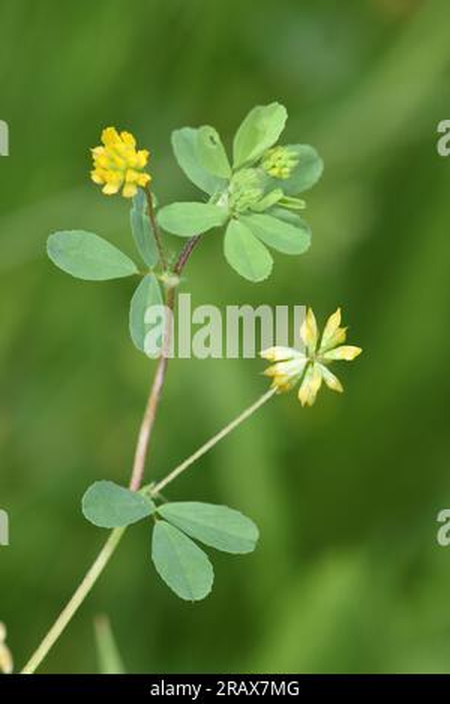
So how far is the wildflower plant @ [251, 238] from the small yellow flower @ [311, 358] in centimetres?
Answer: 1.6cm
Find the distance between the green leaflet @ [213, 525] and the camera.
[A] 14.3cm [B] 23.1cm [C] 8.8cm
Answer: B
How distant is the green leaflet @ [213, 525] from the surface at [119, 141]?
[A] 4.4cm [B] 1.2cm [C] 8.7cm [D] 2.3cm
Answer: A
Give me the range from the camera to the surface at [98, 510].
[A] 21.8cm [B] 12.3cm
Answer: A
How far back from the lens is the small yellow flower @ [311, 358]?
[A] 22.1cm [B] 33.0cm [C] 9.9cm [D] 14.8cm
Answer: A
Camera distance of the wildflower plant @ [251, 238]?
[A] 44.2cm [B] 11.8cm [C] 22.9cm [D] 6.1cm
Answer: C
